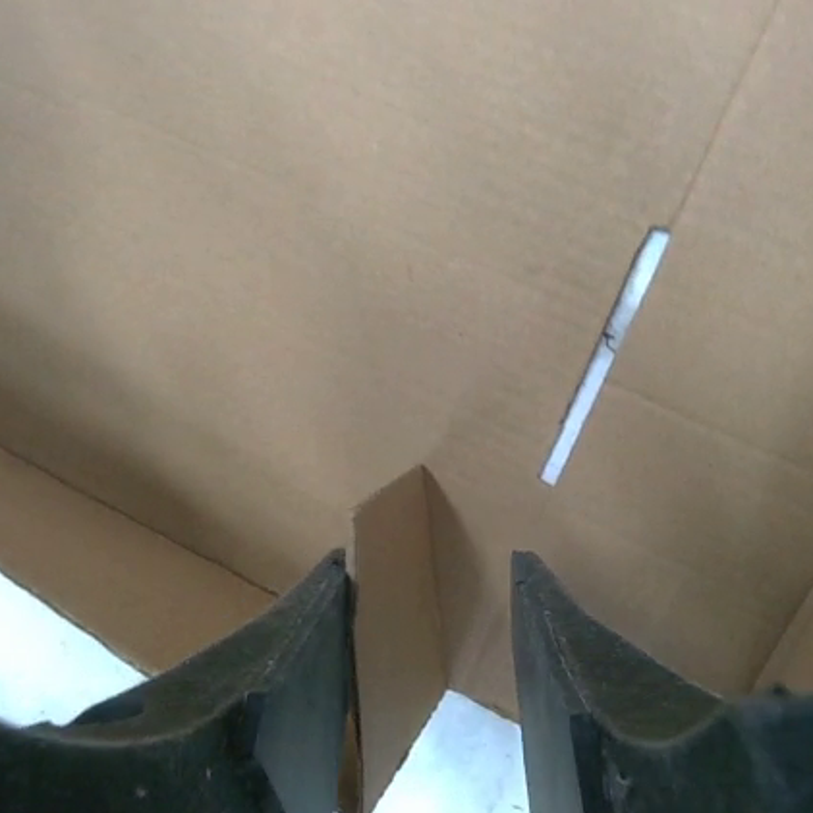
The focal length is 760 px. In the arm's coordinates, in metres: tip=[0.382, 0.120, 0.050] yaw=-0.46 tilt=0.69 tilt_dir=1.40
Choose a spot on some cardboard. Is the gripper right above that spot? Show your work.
Cardboard: pixel (232, 261)
Spot straight below the gripper: (477, 520)
Gap right in the image: about -0.060 m
Gap up in the image: about 0.062 m
Image right, in the arm's axes = (cos(yaw), sin(yaw)) = (cos(-0.46), sin(-0.46)) = (0.896, -0.444)
Image up, in the arm's axes = (-sin(yaw), cos(yaw)) = (0.444, 0.896)
Move = gap right * image right + gap up * image up = -0.060 * (0.896, -0.444) + 0.062 * (0.444, 0.896) = (-0.026, 0.082) m
Goal = tip + move = (0.382, 0.120) + (-0.026, 0.082) = (0.356, 0.202) m
Distance to move = sqrt((-0.026)^2 + 0.082^2) = 0.086 m
Lined up (within 0.02 m)? 0.086 >= 0.02, so no
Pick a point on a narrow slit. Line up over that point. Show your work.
Narrow slit: pixel (657, 240)
Spot straight below the gripper: (477, 520)
Gap right in the image: about 0.040 m
Gap up in the image: about 0.063 m
Image right, in the arm's axes = (cos(yaw), sin(yaw)) = (cos(-0.46), sin(-0.46)) = (0.896, -0.444)
Image up, in the arm's axes = (-sin(yaw), cos(yaw)) = (0.444, 0.896)
Move = gap right * image right + gap up * image up = 0.040 * (0.896, -0.444) + 0.063 * (0.444, 0.896) = (0.064, 0.039) m
Goal = tip + move = (0.382, 0.120) + (0.064, 0.039) = (0.446, 0.159) m
Distance to move = sqrt(0.064^2 + 0.039^2) = 0.075 m
Already lined up (within 0.02 m)? 0.075 >= 0.02, so no
